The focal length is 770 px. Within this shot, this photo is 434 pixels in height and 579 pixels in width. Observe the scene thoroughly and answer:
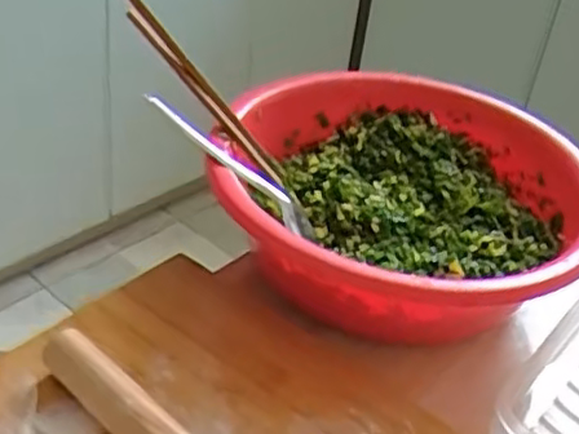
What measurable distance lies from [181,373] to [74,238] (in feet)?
3.359

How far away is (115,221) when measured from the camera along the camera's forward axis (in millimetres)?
1487

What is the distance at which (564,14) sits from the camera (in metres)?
1.500

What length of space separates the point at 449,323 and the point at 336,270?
0.272 feet

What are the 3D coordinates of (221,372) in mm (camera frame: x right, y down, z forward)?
(-39, 90, 442)

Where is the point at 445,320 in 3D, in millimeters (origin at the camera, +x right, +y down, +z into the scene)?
(93, 62, 458)

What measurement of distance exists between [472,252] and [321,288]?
0.110 meters

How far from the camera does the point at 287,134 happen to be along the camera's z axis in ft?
2.014

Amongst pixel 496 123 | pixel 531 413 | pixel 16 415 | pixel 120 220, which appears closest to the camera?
pixel 16 415

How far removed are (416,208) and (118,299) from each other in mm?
226

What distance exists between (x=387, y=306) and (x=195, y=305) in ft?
0.392

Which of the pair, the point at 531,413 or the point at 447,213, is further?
the point at 447,213

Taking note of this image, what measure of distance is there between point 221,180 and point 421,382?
0.171 meters

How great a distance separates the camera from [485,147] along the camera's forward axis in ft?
2.026

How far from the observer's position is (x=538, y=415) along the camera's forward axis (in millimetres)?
465

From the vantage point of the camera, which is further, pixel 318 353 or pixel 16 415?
pixel 318 353

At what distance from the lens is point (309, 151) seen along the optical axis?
24.36 inches

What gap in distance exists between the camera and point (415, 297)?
42.7 cm

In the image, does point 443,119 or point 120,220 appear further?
point 120,220

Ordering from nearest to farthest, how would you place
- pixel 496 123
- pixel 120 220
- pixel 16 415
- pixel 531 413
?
pixel 16 415, pixel 531 413, pixel 496 123, pixel 120 220

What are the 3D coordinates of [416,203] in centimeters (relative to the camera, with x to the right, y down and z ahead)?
(9.5, -1.0, 57.3)

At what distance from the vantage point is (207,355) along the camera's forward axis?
0.451 m

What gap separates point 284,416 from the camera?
42.0cm
